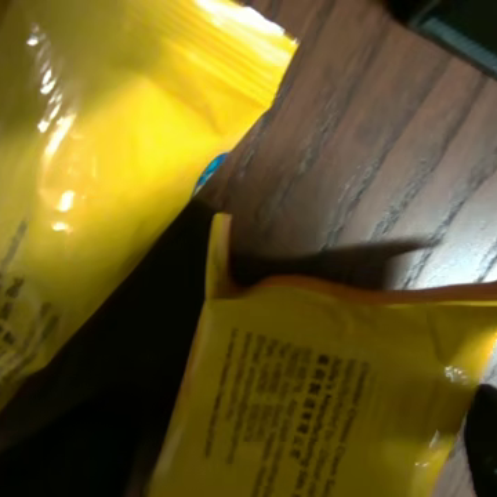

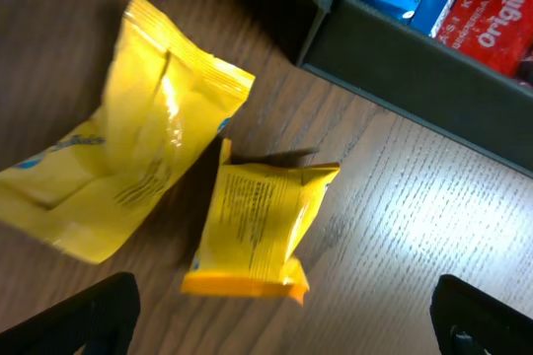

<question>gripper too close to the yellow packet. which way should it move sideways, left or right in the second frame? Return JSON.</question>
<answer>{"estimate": "right"}</answer>
